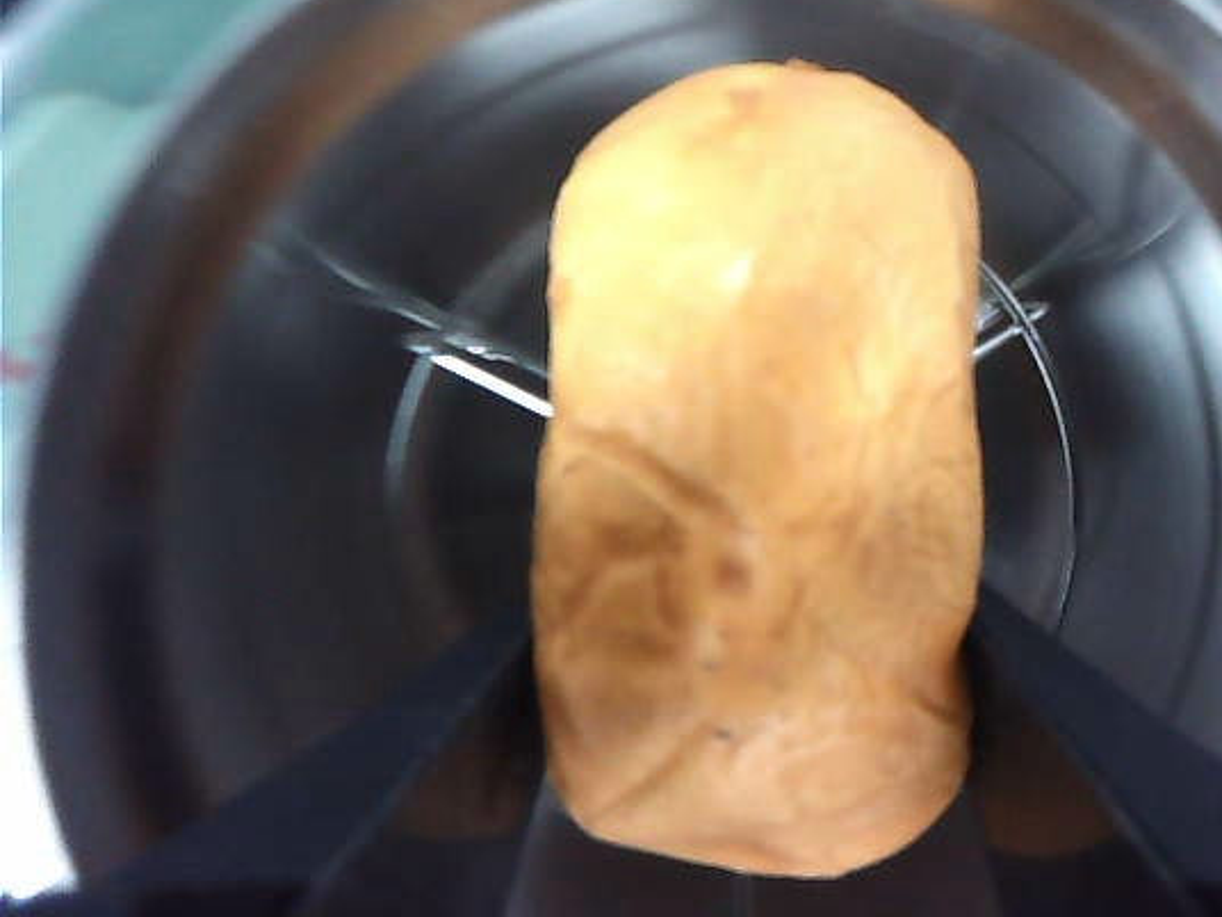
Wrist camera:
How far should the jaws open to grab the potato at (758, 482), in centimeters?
4.5
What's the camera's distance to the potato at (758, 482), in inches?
3.7
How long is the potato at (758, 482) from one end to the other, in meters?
0.080
